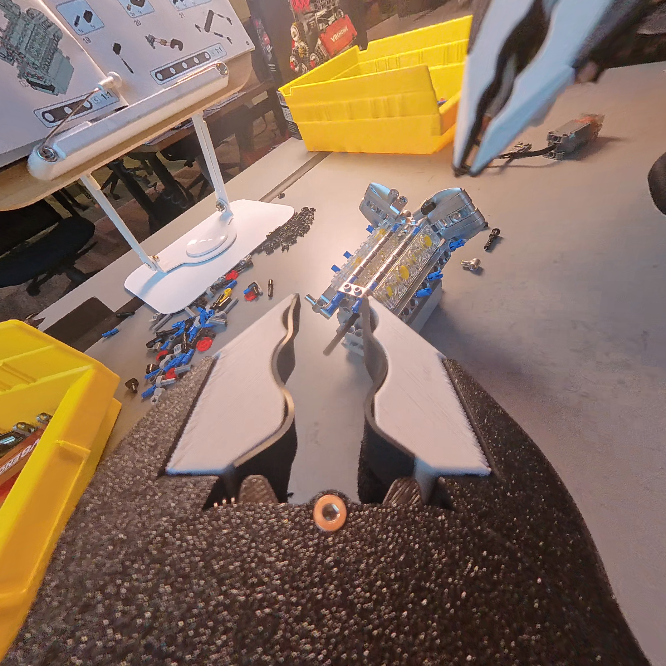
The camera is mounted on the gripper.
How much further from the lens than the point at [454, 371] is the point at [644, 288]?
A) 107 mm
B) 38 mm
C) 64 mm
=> A) 107 mm
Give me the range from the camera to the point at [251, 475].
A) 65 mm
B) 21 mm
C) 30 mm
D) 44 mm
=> A) 65 mm
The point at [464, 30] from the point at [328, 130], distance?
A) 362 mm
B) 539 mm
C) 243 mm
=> C) 243 mm
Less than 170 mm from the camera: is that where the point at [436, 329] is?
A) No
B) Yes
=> A) No
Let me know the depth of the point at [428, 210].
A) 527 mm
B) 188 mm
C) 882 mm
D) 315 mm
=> B) 188 mm
